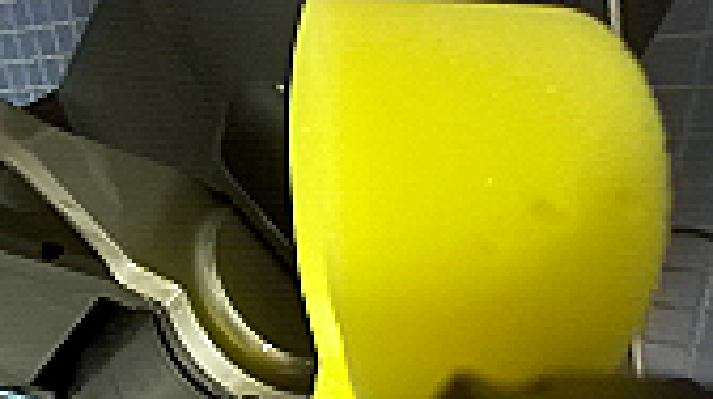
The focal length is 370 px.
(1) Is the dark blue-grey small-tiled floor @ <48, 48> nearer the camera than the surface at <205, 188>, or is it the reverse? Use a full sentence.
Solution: Of the two, the dark blue-grey small-tiled floor @ <48, 48> and the surface at <205, 188>, the one nearest the camera is the surface at <205, 188>.
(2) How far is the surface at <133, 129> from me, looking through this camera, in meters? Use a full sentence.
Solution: Looking through the camera, the surface at <133, 129> is about 0.339 metres away.
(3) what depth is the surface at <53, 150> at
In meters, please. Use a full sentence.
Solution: The distance between the camera and the surface at <53, 150> comes out to 0.188 metres.
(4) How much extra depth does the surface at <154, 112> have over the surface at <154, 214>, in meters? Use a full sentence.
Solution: The depth of the surface at <154, 112> exceeds that of the surface at <154, 214> by 0.132 metres.
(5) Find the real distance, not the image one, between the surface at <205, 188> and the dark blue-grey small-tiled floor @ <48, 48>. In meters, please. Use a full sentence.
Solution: Taking depth into account, the surface at <205, 188> and the dark blue-grey small-tiled floor @ <48, 48> are 0.730 metres apart.
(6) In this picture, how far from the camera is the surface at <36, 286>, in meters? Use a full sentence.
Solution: From the lens, the surface at <36, 286> is about 0.174 metres away.
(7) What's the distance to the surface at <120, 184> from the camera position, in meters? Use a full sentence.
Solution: The estimated depth of the surface at <120, 184> from the camera is 0.191 metres.
